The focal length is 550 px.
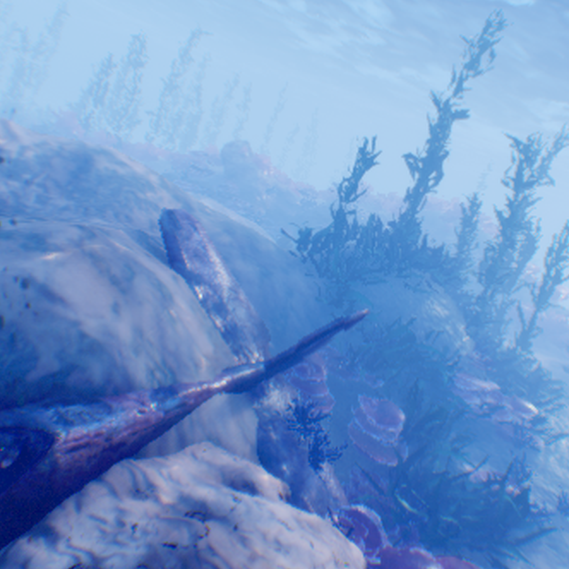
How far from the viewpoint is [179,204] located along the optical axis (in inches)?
436

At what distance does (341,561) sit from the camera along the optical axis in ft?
17.2

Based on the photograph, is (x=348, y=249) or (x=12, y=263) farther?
(x=348, y=249)

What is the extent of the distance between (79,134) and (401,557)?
24.1 meters

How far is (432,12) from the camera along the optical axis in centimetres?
2437

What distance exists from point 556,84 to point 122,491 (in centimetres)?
3059

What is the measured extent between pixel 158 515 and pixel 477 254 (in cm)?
2179

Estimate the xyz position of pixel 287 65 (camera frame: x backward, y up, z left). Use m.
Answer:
(-56.08, 23.27, -0.51)

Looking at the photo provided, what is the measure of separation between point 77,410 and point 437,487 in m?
5.56

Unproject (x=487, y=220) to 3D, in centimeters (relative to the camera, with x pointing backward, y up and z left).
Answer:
(-2782, 349, -1094)

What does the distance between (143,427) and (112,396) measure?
1.37ft

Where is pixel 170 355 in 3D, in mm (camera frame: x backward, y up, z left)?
(-6288, -716, 1166)

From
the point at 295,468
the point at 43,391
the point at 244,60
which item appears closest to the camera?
the point at 43,391

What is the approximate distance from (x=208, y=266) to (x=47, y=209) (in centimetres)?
301

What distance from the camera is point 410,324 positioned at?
40.5ft

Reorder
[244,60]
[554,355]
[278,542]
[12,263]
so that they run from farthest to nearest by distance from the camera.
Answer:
1. [244,60]
2. [554,355]
3. [12,263]
4. [278,542]

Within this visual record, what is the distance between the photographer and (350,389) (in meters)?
10.8

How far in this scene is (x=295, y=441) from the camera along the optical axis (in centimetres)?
753

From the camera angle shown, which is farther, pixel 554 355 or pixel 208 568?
pixel 554 355

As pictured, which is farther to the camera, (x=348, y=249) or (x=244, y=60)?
(x=244, y=60)

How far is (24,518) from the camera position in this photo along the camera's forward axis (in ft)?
15.7

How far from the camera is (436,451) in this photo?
9.33 meters

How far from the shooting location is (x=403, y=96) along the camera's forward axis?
158 ft
